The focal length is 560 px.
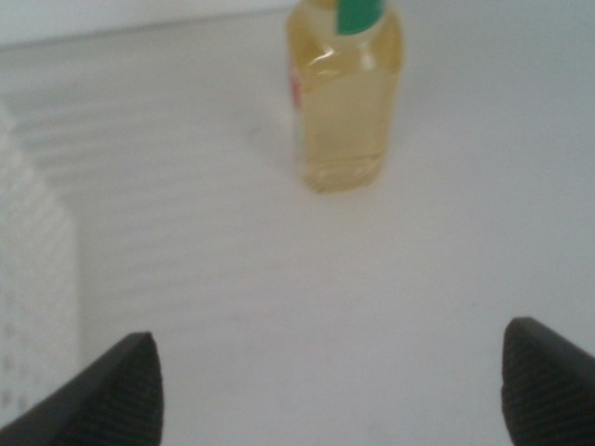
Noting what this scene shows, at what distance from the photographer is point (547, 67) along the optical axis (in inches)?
17.82

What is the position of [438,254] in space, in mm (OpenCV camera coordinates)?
(96, 22, 378)

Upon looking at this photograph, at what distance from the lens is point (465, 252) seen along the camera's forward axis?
0.378 meters

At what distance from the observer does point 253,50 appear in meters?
0.476

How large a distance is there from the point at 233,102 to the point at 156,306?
175 millimetres

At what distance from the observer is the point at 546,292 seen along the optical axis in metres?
0.362

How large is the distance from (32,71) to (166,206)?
17.9cm

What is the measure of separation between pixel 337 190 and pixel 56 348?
0.205 m

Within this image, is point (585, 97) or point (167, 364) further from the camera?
point (585, 97)

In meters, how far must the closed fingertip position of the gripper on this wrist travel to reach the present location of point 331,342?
0.239

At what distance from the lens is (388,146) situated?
424mm

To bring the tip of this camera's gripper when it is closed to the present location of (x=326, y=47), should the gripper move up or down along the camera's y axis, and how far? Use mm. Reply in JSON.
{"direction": "up", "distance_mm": 118}

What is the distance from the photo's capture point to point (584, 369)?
0.091 meters

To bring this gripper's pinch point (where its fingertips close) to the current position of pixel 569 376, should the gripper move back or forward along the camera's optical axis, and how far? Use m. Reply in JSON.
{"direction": "back", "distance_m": 0.029}

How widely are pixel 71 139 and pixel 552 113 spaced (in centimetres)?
37.2

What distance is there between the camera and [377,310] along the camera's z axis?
362mm

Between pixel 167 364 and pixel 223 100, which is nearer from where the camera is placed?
pixel 167 364

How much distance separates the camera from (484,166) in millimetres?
410

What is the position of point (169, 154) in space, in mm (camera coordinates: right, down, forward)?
(-97, -52, 429)

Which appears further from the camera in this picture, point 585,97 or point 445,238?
point 585,97

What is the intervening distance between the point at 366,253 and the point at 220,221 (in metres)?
0.106

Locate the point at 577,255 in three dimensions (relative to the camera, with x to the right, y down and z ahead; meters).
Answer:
(0.188, 0.022, 0.373)

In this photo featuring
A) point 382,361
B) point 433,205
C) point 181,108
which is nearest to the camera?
point 382,361

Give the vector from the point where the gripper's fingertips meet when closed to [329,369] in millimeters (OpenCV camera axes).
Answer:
(11, 59, 226)

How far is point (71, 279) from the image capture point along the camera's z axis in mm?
376

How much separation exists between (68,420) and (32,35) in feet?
1.520

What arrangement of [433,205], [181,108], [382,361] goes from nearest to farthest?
[382,361] → [433,205] → [181,108]
